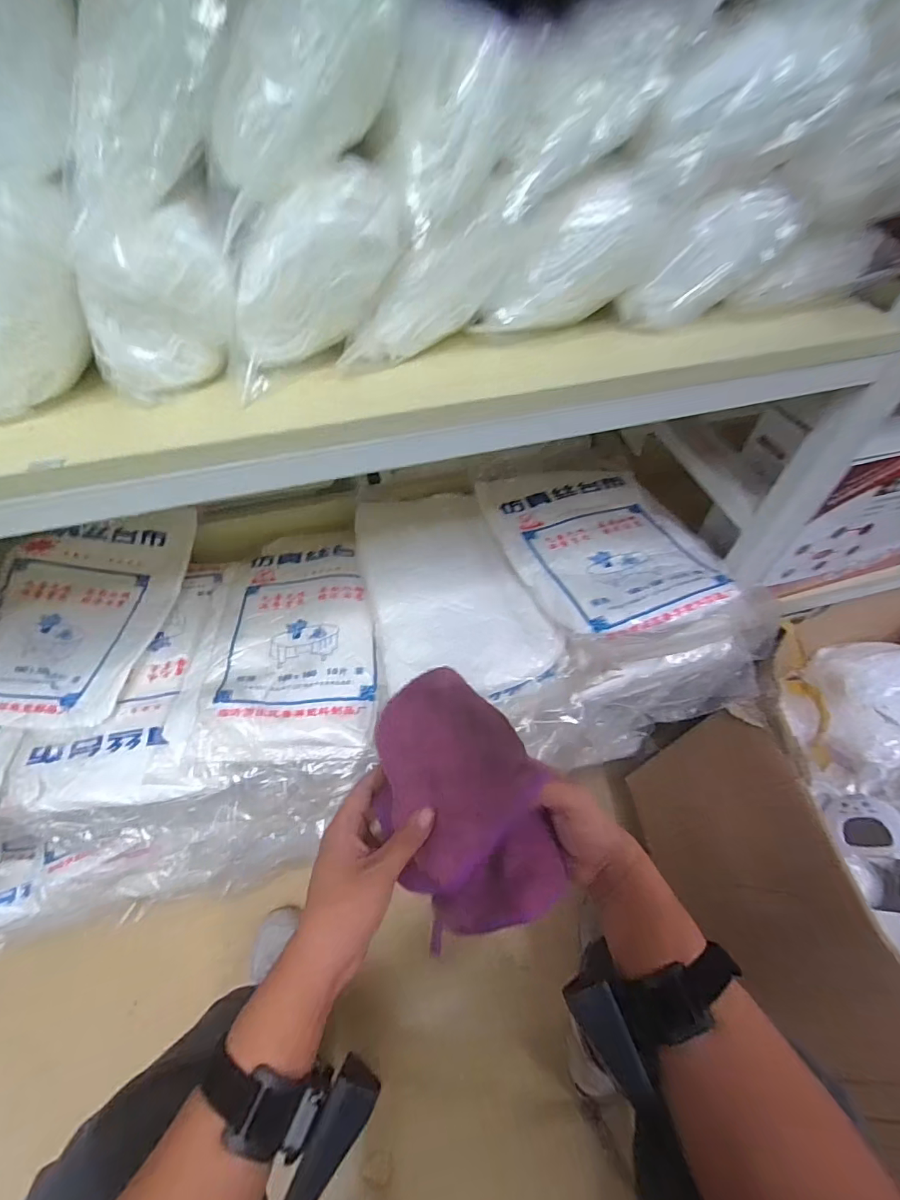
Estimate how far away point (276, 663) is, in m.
0.583
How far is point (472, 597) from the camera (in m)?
0.594
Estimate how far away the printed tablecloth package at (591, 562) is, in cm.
61.9
